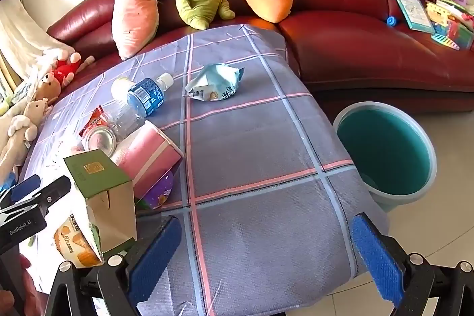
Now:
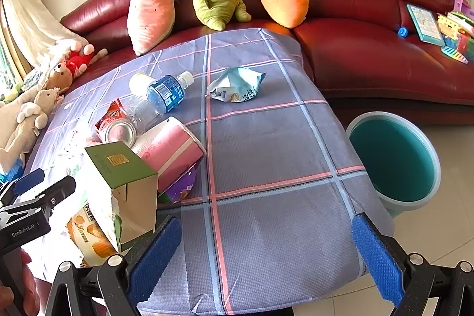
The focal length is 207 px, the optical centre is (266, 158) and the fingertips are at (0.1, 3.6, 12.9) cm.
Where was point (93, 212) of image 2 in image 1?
[77, 222]
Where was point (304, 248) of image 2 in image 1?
[291, 251]
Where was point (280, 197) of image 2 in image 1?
[262, 197]
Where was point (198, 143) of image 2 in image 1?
[173, 146]
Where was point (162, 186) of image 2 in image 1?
[140, 192]
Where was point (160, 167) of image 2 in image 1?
[137, 173]
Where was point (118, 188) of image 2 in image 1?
[97, 196]
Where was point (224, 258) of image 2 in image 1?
[206, 264]
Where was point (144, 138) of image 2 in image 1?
[124, 143]
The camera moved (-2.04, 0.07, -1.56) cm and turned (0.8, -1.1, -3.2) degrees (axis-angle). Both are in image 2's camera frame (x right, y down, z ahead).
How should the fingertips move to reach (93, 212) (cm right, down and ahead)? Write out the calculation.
In image 1: (77, 222)
Lens distortion: too large to triangulate
Depth ≈ 19.4 cm
Right of the camera ≈ -22.9 cm
Down from the camera ≈ 7.2 cm
Offset = (right, down, depth) − fingertips = (-22.9, 7.2, 19.4) − (0.1, 3.6, 12.9) = (-23.0, 3.6, 6.5) cm
Between the fingers? no
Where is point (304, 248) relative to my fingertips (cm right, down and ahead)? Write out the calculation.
In image 1: (291, 251)
Lens distortion: too large to triangulate
Depth ≈ 21.5 cm
Right of the camera ≈ 4.3 cm
Down from the camera ≈ 10.2 cm
Offset = (right, down, depth) − fingertips = (4.3, 10.2, 21.5) − (0.1, 3.6, 12.9) = (4.2, 6.6, 8.6) cm
Between the fingers? no
